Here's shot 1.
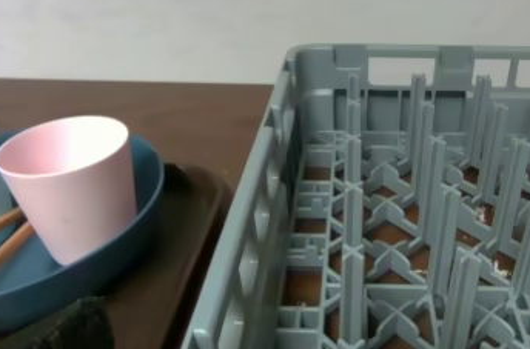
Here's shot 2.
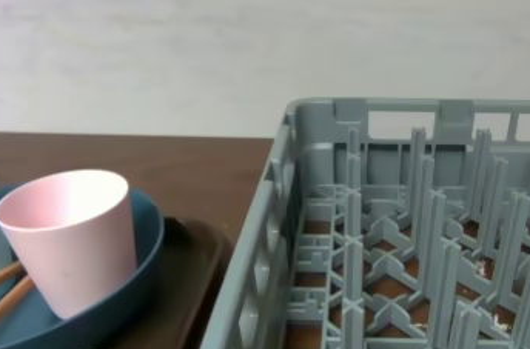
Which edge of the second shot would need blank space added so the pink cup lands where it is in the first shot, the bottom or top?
bottom
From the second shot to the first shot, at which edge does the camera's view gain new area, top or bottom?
bottom
